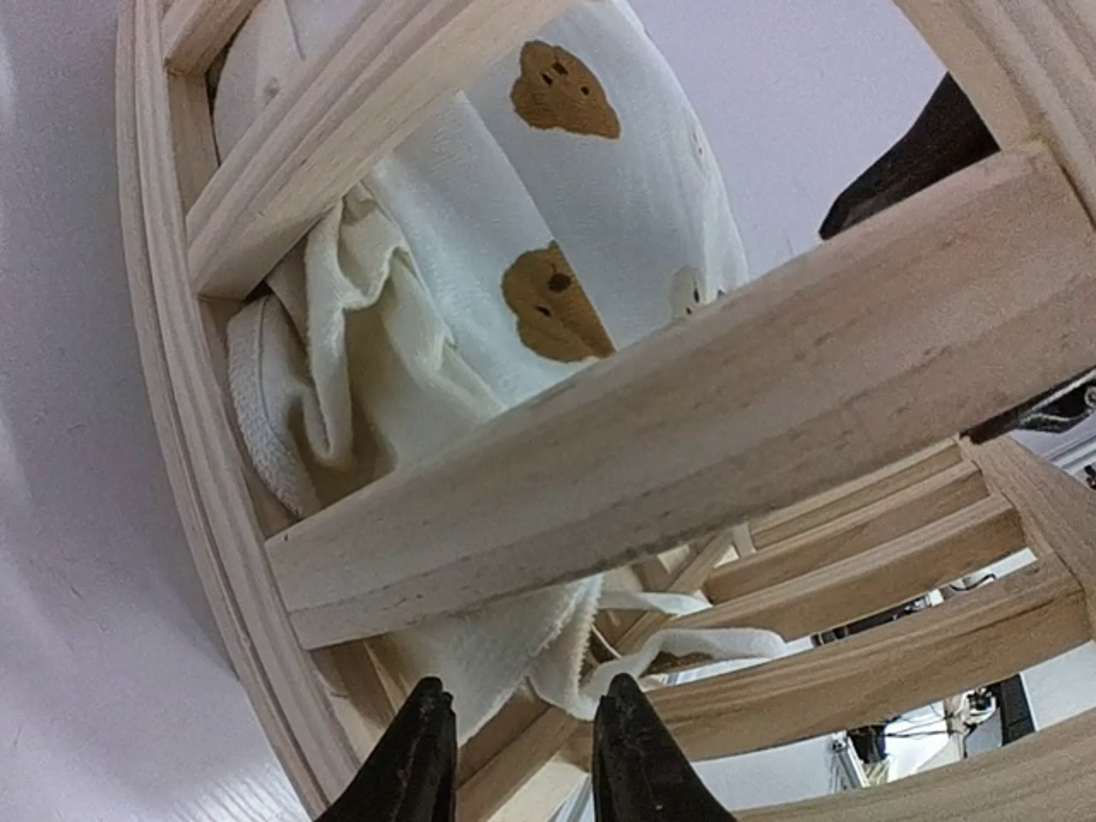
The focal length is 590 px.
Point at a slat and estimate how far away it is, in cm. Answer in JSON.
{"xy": [942, 312], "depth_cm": 5.0}
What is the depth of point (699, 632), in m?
0.153
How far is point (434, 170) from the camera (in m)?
0.124
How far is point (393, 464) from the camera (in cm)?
12.1
